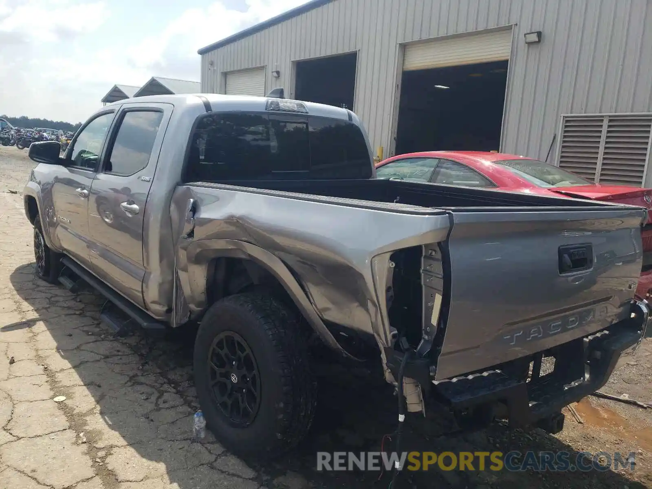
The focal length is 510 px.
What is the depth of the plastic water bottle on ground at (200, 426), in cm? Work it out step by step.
Opposite edges: (199, 410), (199, 439)
Physical size ≈ 16.4 cm
Size in pixels = 439 - 410 = 29 px
Distance = focal length * physical size / size in pixels = 510 * 16.4 / 29 = 288.4 cm
